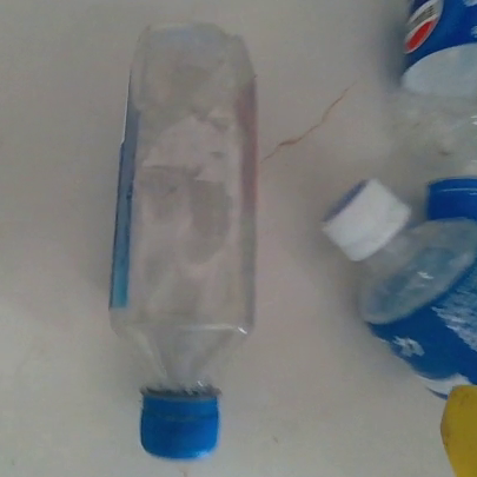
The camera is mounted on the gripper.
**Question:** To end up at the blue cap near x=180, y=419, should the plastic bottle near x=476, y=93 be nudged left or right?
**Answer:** Left.

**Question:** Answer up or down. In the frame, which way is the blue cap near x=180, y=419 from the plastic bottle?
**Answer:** Down.

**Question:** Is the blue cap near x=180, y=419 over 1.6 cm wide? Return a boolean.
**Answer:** True

